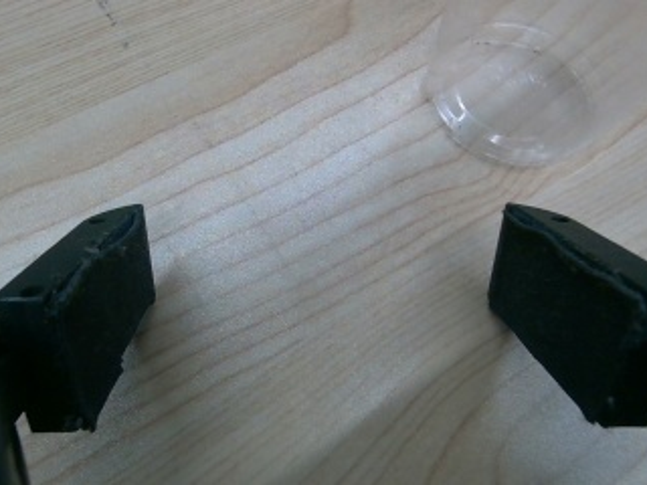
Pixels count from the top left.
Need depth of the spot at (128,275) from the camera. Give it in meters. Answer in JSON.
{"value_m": 0.077}

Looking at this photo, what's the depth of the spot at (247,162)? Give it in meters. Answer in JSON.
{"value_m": 0.115}

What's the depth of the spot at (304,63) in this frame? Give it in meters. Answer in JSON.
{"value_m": 0.130}

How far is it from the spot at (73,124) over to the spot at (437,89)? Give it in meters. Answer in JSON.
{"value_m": 0.103}

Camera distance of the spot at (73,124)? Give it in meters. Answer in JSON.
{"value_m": 0.115}

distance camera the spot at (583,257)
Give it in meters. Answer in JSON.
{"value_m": 0.070}

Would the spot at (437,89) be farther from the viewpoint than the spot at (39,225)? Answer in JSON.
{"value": true}

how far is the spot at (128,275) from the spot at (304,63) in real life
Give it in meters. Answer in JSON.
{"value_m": 0.085}

